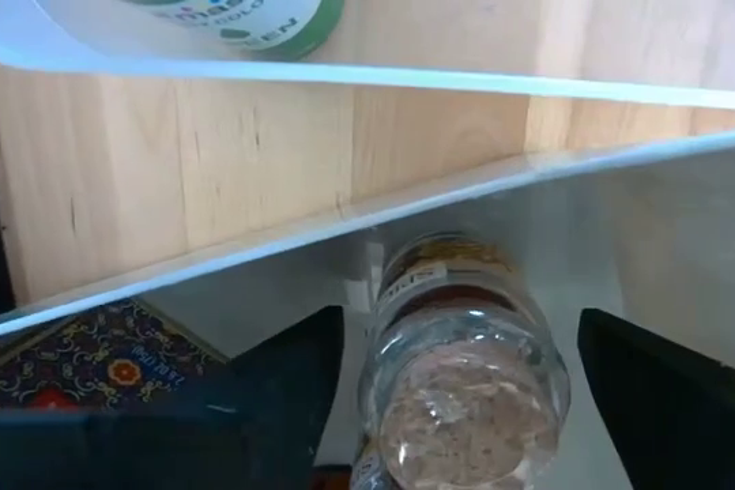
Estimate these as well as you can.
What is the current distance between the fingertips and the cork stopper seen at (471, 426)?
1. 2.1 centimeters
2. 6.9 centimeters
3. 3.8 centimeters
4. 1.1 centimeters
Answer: 3
